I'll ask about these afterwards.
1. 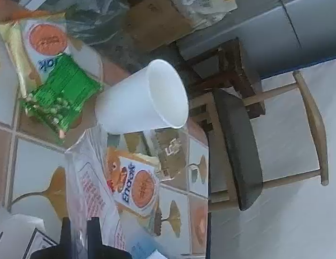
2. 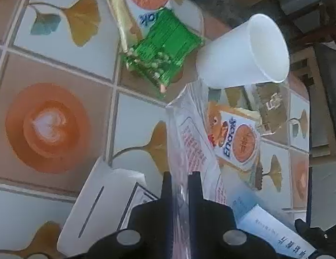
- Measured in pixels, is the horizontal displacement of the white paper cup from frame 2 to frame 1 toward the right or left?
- left
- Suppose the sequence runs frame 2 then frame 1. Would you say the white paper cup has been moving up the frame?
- no
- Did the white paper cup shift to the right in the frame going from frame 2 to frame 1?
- no
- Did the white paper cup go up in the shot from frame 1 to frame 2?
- yes
